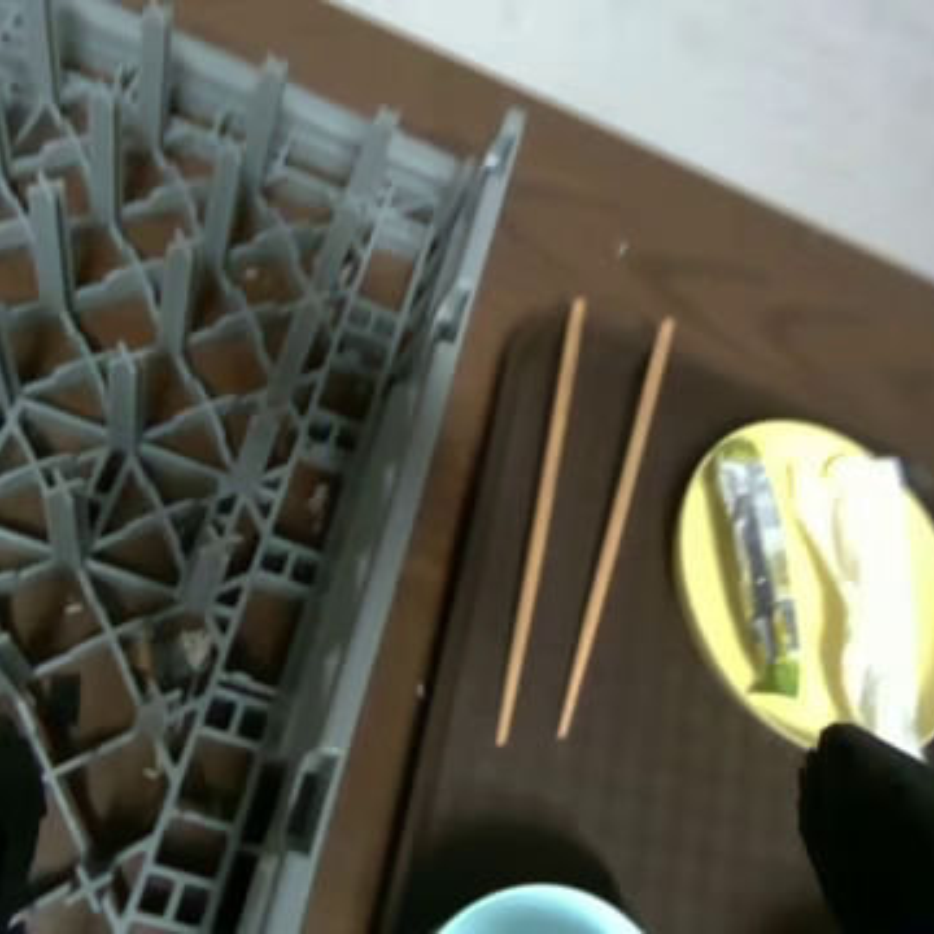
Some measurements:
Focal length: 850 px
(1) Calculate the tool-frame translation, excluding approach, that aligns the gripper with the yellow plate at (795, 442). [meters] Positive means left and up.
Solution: -0.215, -0.127
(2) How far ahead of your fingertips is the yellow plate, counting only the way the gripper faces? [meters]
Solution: 0.370
